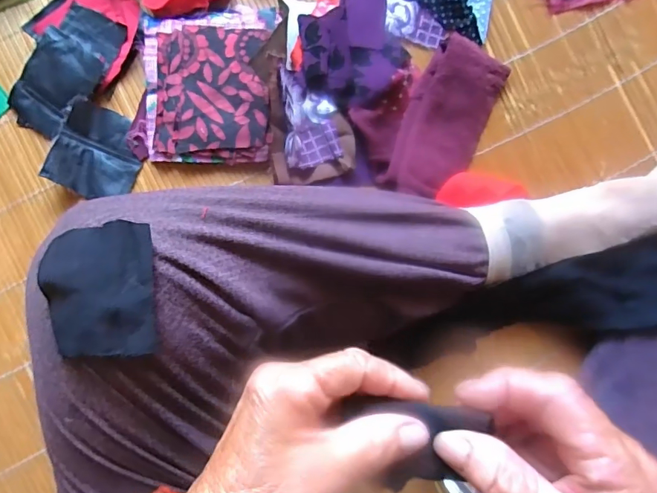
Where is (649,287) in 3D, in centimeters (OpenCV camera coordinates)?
(25.7, 3.3, 38.1)

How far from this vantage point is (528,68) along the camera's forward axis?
0.426m

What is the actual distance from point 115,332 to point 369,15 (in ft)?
1.095

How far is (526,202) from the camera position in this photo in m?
0.371

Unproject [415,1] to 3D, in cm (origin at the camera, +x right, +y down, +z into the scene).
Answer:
(7.6, -21.8, 40.4)

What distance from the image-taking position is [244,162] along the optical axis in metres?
0.376

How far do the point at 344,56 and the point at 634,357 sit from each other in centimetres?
34.4

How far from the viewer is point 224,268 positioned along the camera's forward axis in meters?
0.242

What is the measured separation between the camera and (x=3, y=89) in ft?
1.170

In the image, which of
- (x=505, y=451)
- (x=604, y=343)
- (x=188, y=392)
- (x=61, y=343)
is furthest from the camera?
(x=604, y=343)

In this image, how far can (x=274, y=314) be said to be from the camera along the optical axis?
267 millimetres

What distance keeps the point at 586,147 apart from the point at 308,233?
0.305m

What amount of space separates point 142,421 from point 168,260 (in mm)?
93

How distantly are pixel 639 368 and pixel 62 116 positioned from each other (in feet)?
1.672

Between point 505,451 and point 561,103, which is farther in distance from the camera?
point 561,103

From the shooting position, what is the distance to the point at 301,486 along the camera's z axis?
0.178 metres

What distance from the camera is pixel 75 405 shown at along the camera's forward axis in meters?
0.229

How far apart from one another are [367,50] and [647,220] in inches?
10.40

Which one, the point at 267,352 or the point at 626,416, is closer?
the point at 267,352

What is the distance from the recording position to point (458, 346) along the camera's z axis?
1.305ft

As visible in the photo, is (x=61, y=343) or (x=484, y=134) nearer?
(x=61, y=343)

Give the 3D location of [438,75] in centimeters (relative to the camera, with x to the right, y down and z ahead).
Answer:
(9.4, -14.9, 39.5)

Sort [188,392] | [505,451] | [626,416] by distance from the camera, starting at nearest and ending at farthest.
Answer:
[505,451] → [188,392] → [626,416]
